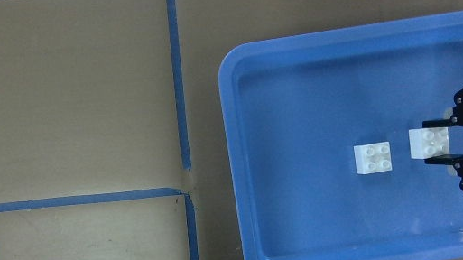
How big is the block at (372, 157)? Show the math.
Actual size ≈ 3.7 cm
Endpoints: (356, 160), (390, 155)
Size in the image = sqrt((390 - 356)^2 + (160 - 155)^2) = 34 px
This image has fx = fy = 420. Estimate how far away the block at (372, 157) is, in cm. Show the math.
Depth = focal length * actual size / size in the image = 420 * 3.7 / 34 = 45.7 cm
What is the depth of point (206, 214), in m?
0.487
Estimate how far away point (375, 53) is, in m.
0.474
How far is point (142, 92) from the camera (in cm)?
47.8
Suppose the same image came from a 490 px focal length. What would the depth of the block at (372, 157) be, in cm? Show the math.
Depth = focal length * actual size / size in the image = 490 * 3.7 / 34 = 53.3 cm
